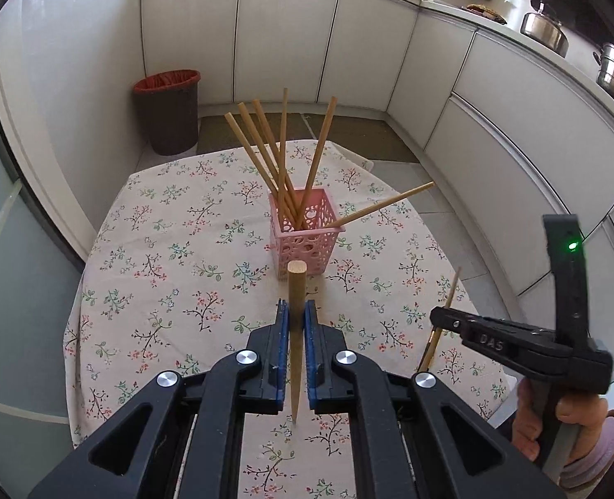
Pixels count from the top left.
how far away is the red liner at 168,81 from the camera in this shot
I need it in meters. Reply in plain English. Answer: Close to 0.751 metres.
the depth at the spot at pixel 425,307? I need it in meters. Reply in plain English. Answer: 0.358 metres, roughly.
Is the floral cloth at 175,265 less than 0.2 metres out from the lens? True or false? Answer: False
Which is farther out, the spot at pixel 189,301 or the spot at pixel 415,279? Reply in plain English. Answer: The spot at pixel 415,279, I'd say.
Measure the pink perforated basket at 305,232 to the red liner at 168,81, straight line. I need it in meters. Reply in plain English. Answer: They're about 0.989 metres apart.
